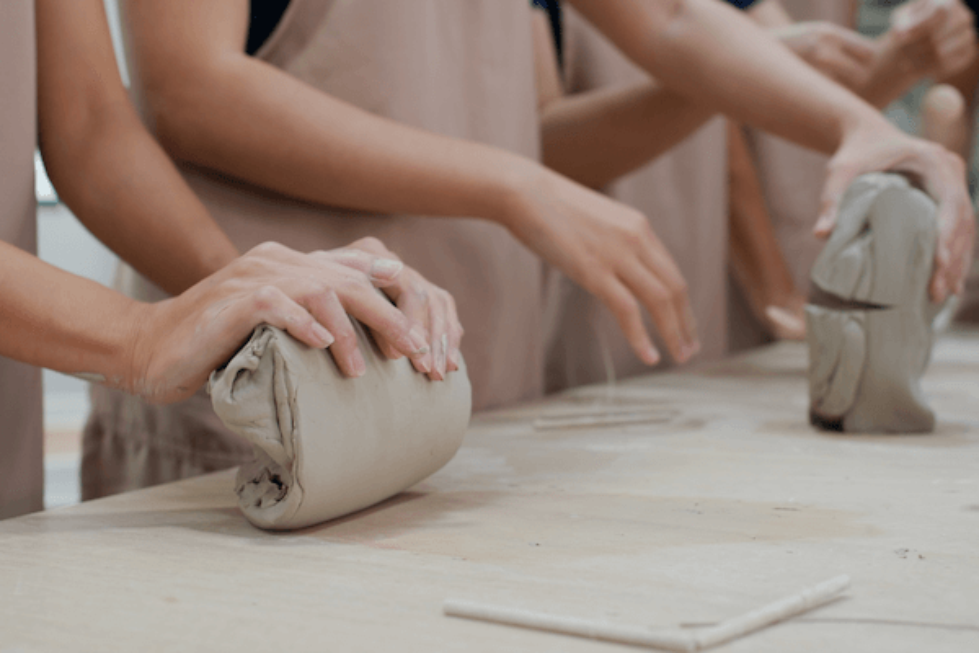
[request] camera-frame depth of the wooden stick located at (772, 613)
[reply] 0.658 m
